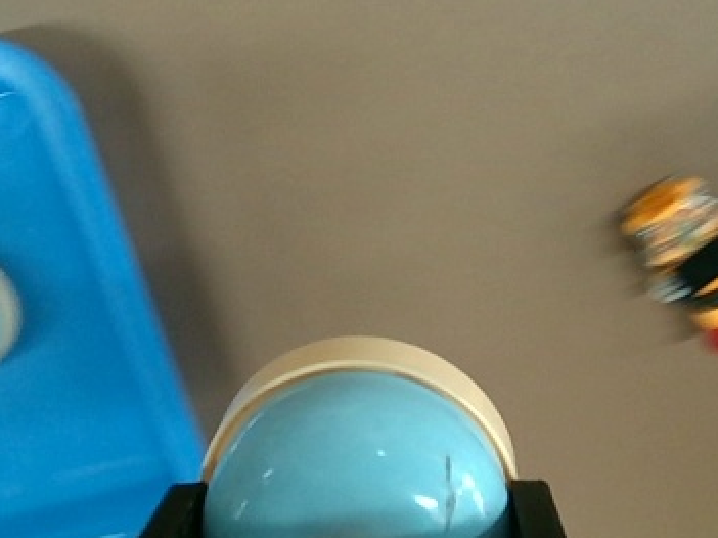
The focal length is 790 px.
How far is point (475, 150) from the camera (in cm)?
34.2
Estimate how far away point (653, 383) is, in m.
0.385
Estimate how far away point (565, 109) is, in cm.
34.0
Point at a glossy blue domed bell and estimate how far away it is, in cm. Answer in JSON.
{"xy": [356, 536], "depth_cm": 12.7}
